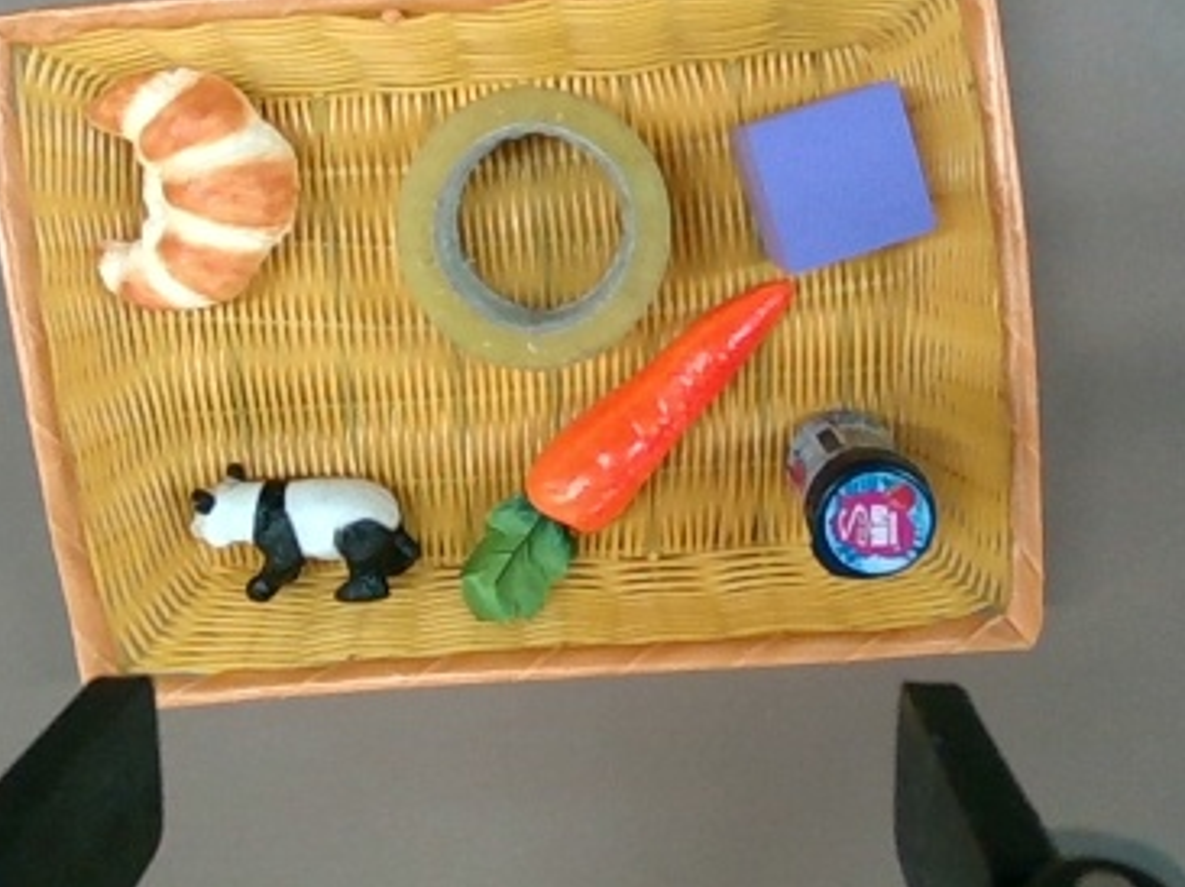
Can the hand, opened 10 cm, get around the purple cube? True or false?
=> True
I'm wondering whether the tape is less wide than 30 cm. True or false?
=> True
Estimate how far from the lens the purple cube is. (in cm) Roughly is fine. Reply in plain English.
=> From the viewpoint of this photo, the purple cube is 48 cm away.
